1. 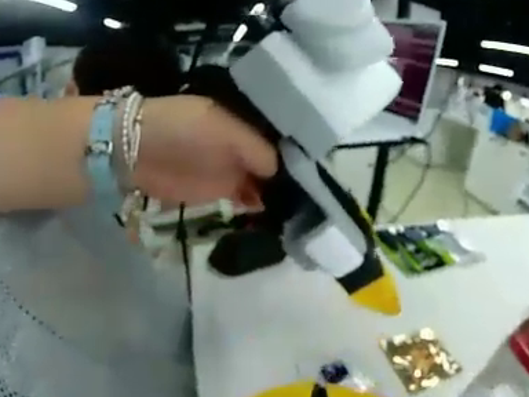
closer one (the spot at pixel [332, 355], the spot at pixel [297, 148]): The spot at pixel [297, 148]
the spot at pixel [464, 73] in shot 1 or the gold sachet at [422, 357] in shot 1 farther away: The spot at pixel [464, 73] in shot 1
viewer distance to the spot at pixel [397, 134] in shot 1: 50.3 cm
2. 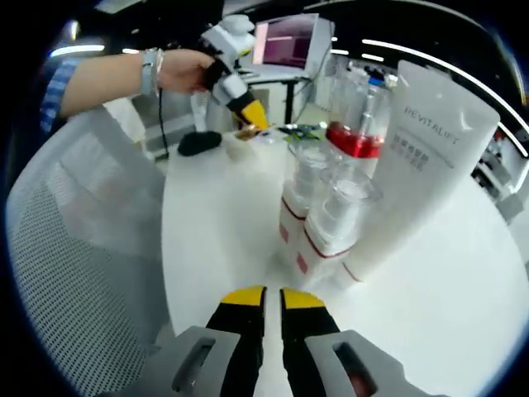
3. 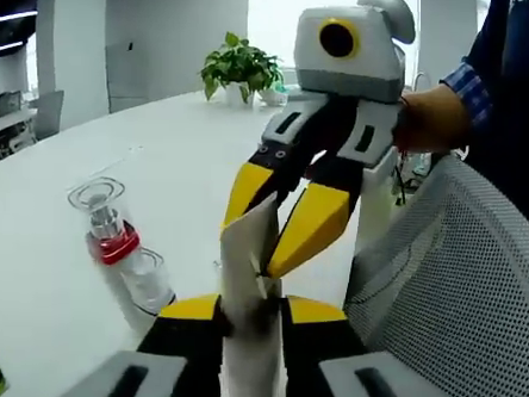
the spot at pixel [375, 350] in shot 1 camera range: 22.9 cm
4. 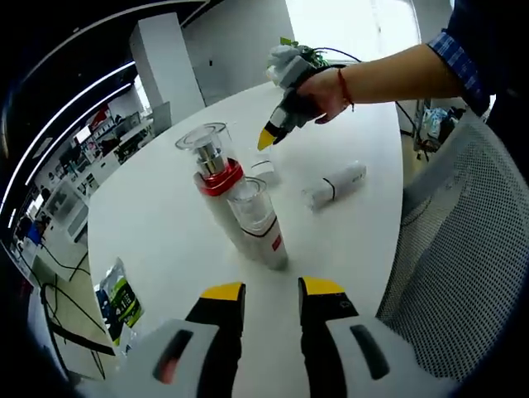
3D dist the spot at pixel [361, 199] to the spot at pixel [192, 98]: 322.4 cm
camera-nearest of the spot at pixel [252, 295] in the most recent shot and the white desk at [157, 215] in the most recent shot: The spot at pixel [252, 295] in the most recent shot
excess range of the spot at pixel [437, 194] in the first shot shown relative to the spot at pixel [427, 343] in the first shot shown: 227.6 cm
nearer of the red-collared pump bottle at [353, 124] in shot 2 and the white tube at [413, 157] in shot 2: The white tube
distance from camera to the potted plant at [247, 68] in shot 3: 104.8 cm
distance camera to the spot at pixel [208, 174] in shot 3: 53.8 cm
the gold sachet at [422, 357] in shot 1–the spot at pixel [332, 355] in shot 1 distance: 8.7 cm
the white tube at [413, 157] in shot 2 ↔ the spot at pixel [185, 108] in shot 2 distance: 129.3 cm
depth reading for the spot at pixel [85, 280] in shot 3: 25.7 cm
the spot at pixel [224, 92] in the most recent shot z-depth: 300.2 cm
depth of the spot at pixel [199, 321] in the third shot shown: 8.5 cm
